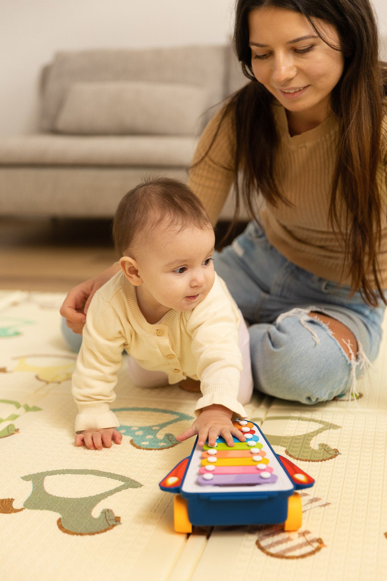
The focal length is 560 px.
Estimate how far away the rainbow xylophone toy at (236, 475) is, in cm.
57.7
